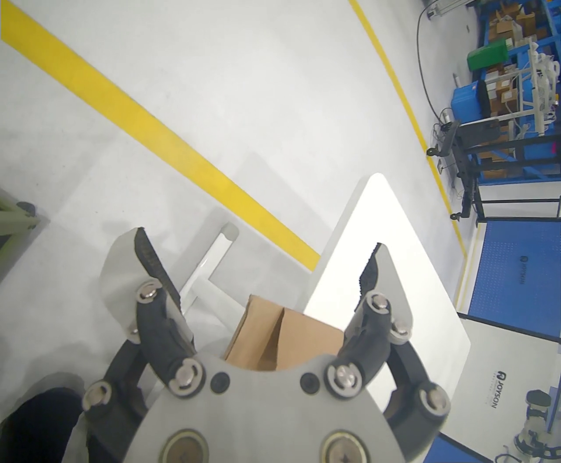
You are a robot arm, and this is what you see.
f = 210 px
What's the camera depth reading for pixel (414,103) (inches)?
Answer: It's 65.2 inches away.
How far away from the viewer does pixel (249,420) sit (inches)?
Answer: I'd estimate 1.9 inches.
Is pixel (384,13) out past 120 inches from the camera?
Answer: no
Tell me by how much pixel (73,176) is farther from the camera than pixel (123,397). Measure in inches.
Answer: Pixel (73,176) is 19.2 inches farther back.
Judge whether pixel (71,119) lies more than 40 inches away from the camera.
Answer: no
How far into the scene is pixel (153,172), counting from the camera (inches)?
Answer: I'd estimate 26.1 inches.
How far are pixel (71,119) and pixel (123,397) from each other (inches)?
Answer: About 30.8 inches.
